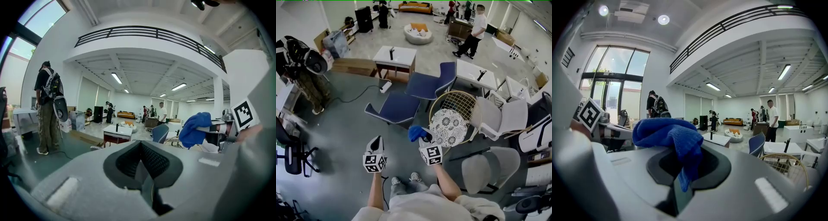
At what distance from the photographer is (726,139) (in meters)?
1.193

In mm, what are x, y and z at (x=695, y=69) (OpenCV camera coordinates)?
(149, -1280, 1919)

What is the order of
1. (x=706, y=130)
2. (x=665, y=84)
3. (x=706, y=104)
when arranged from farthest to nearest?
(x=706, y=104) → (x=706, y=130) → (x=665, y=84)

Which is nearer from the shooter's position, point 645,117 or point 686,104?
point 645,117

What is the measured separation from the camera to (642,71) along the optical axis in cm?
255.6

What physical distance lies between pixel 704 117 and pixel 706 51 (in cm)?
376.4

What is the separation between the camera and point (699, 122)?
507.4cm

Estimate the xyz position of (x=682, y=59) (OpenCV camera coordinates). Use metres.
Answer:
(-0.356, -2.119, 2.391)

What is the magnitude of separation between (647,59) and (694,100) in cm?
388.2

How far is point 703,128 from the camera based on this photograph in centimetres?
441.1

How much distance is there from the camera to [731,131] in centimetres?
276.0

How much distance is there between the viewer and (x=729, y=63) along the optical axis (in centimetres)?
169.2

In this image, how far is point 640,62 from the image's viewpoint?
7.956 ft

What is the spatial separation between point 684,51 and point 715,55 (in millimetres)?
1778

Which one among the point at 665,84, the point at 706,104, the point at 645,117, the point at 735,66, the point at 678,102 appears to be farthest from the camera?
the point at 706,104

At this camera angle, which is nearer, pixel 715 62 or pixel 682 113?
pixel 715 62

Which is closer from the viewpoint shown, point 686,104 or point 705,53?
point 705,53

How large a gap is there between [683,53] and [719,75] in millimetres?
1893

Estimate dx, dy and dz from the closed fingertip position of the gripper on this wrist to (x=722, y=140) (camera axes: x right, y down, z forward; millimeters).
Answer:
(640, 571, 1065)

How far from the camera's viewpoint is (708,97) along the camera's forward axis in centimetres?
551.1

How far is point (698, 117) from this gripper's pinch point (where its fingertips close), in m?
5.017

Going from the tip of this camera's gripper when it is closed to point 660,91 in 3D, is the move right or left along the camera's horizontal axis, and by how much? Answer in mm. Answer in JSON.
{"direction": "left", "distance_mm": 1534}

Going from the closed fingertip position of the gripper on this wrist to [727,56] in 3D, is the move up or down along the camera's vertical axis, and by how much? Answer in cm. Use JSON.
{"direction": "up", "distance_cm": 154.0}

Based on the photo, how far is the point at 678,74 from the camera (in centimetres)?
219.0

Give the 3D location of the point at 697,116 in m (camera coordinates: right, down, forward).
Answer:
(0.492, 0.516, 4.998)

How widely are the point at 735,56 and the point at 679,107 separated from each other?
3.401m

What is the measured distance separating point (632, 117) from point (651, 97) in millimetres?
2082
